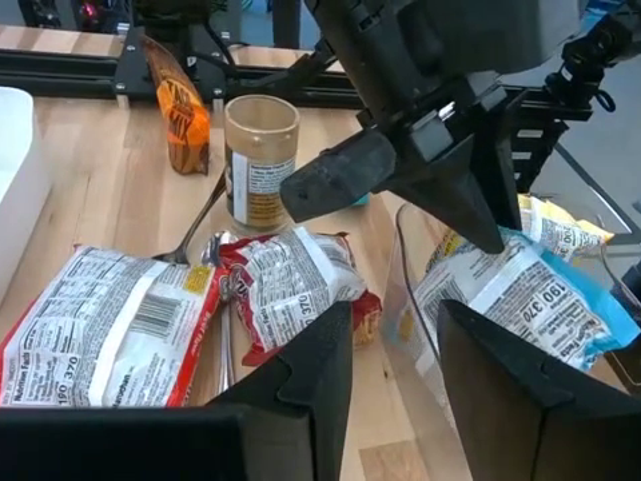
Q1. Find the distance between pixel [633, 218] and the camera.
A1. 2.063 m

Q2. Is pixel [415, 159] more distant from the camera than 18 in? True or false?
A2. False

